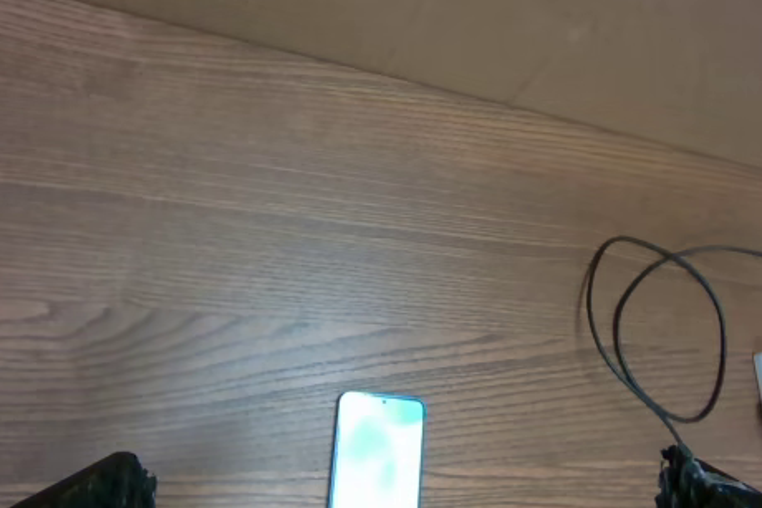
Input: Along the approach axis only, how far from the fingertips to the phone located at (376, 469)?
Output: Roughly 25.7 cm.
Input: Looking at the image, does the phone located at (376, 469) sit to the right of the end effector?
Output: No.
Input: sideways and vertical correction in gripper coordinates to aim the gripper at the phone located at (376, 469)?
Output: 2.6 cm to the left / 25.0 cm down.
